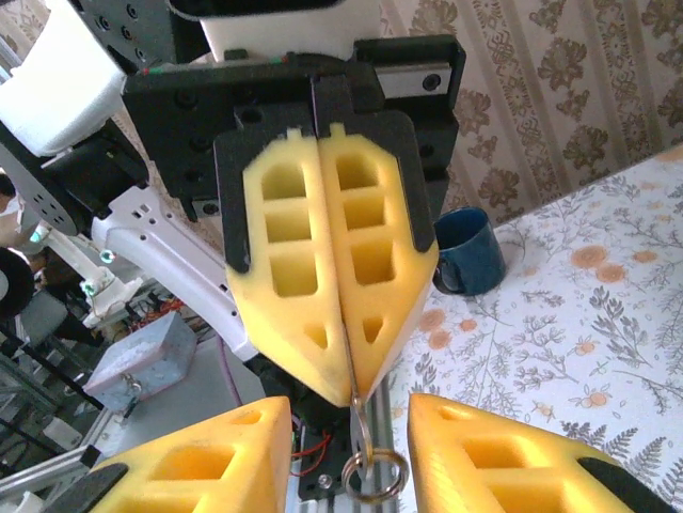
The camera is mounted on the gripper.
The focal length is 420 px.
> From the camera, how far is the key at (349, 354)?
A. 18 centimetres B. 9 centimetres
B
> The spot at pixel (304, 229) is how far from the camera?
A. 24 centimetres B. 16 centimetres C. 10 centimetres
C
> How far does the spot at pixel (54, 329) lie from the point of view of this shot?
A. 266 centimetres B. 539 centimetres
A
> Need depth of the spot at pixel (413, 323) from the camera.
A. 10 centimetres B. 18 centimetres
A
